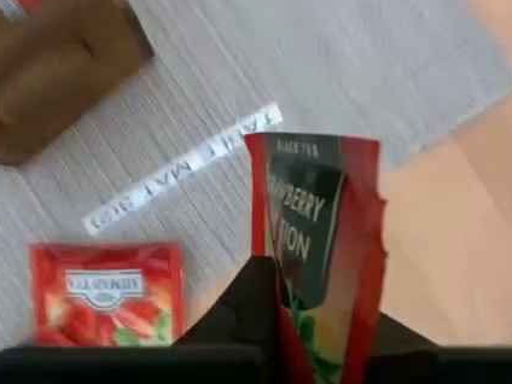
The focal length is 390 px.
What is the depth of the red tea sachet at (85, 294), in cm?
17.3
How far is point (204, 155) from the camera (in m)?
0.18
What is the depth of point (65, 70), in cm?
14.0
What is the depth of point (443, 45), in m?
0.18
